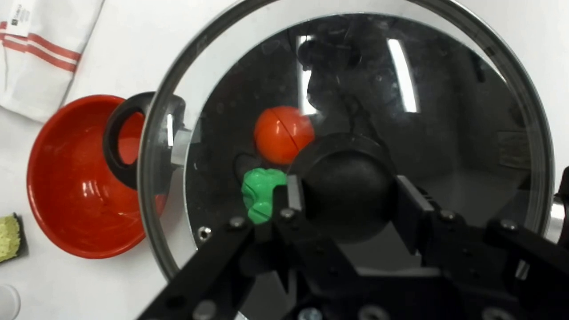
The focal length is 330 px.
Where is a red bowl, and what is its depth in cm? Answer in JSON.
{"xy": [80, 178], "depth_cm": 37.1}
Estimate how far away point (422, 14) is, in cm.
20.1
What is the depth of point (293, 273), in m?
0.105
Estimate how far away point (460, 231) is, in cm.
11.5
